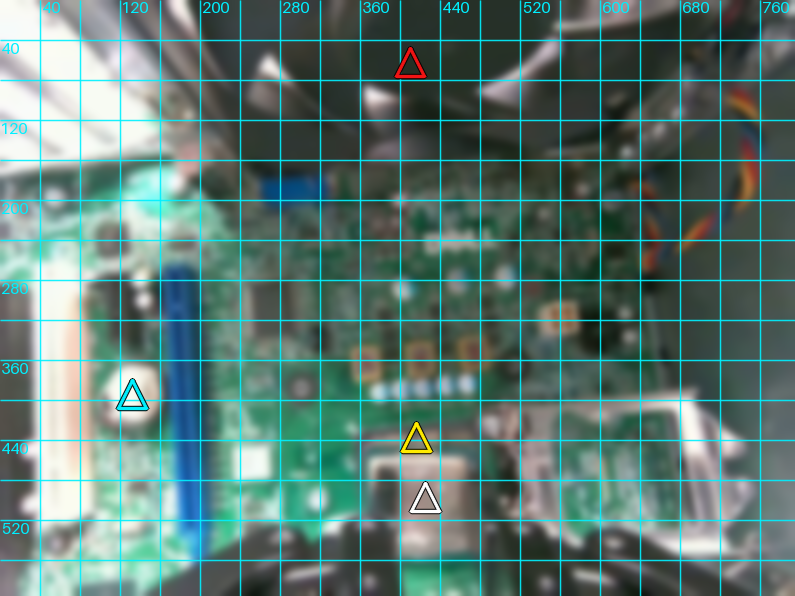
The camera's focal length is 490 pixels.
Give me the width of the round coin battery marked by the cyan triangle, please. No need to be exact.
Close to 2 centimeters.
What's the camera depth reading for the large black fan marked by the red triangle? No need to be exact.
Looks like 9 centimeters.
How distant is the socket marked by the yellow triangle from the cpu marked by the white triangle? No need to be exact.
2 centimeters
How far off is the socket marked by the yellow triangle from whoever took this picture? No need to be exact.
That's 17 centimeters.
